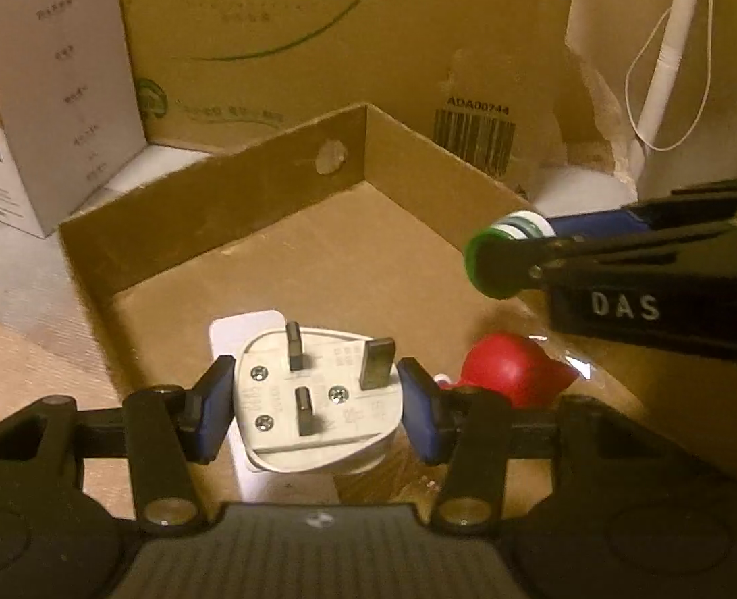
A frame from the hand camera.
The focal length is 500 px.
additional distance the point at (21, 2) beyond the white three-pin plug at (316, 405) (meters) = 0.072
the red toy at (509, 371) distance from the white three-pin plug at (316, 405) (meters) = 0.105
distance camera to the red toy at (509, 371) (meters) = 0.211
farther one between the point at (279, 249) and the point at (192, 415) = point at (279, 249)
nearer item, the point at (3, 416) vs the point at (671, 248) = point at (671, 248)
